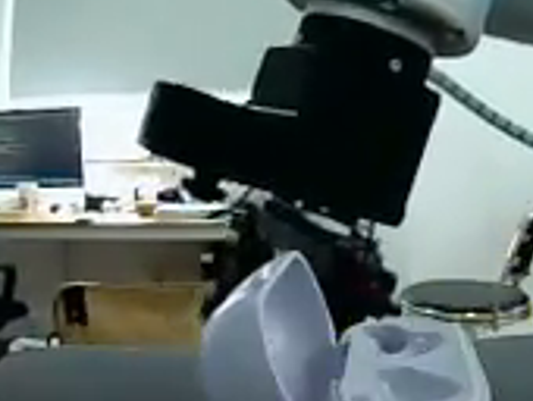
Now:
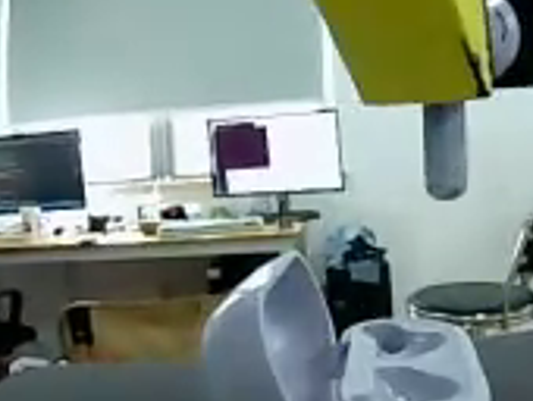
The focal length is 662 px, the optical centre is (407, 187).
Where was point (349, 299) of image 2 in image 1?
[346, 296]
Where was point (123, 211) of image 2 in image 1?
[120, 191]
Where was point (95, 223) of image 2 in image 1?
[92, 202]
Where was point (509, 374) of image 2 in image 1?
[506, 376]
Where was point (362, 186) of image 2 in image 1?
hidden
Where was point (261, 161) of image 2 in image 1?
hidden
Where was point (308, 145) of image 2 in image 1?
hidden
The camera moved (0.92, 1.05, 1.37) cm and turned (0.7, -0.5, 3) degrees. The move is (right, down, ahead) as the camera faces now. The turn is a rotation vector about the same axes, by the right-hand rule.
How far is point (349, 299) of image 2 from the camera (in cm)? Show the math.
Same point in image 1: (346, 296)
Lens distortion: small
Without the rotation = (346, 296) rotated by (-0.7, 0.5, -3) degrees = (358, 307)
Parallax in x = 358 − 349 = 9 px, too small to triangulate
Depth ≈ 253.4 cm
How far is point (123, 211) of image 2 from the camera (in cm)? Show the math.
Same point in image 1: (120, 191)
Lens distortion: too large to triangulate
Depth ≈ 258.7 cm
